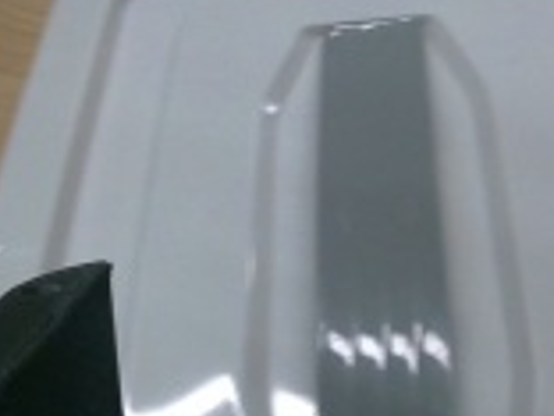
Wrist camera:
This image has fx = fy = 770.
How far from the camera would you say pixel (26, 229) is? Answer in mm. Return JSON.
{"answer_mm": 171}

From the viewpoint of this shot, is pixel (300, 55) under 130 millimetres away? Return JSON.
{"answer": false}

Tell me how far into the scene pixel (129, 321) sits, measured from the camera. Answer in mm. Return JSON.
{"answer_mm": 155}

